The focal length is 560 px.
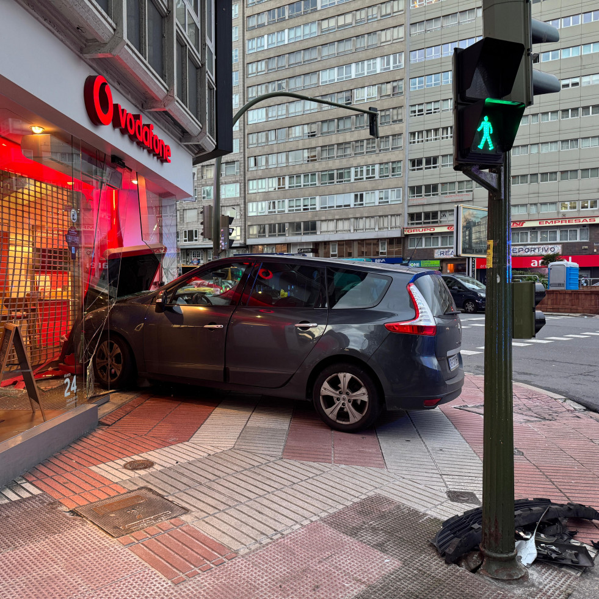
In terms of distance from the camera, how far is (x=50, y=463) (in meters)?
4.34

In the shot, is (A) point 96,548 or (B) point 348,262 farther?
(B) point 348,262

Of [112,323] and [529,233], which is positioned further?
[529,233]

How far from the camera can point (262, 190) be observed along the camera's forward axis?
65125 millimetres

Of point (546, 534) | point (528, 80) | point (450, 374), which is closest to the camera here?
point (528, 80)

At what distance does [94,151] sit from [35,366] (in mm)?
3562

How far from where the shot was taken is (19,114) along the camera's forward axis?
19.4ft

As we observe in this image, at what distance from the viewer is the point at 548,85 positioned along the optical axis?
300 cm

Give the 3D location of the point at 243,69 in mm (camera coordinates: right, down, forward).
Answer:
(-6537, -27082, 66125)

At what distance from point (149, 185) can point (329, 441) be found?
7.45 m

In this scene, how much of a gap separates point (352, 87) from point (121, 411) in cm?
5890

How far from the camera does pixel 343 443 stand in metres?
5.12

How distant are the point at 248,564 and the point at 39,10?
551 centimetres

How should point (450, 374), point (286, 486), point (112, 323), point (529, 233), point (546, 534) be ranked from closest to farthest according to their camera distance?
point (546, 534)
point (286, 486)
point (450, 374)
point (112, 323)
point (529, 233)

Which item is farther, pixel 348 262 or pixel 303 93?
pixel 303 93

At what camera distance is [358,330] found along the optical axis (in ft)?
17.6

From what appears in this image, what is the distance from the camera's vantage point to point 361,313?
5480mm

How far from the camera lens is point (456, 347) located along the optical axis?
564 cm

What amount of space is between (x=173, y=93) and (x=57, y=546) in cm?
786

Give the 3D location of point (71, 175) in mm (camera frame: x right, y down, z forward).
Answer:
(-2268, -1231, 5582)

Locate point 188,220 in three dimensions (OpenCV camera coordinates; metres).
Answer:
(-13.13, -9.43, 66.75)

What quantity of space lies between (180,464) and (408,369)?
219 cm

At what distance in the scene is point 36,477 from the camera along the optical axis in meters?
4.05
